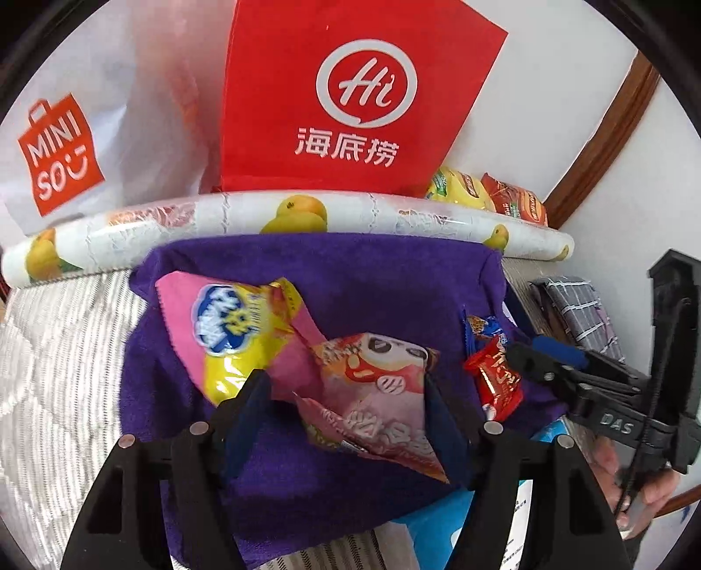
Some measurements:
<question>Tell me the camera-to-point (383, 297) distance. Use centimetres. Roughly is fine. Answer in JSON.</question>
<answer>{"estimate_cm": 23}</answer>
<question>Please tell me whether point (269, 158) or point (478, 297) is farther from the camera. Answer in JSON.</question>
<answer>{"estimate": "point (478, 297)"}</answer>
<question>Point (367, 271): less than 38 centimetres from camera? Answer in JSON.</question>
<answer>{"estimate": true}</answer>
